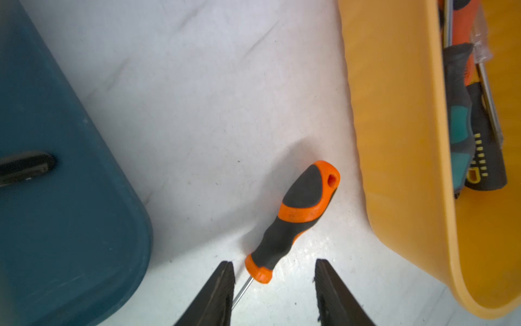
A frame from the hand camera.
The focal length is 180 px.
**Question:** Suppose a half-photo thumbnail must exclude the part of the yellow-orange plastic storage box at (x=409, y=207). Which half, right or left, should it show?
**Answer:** left

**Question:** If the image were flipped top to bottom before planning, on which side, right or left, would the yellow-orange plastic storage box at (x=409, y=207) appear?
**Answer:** right

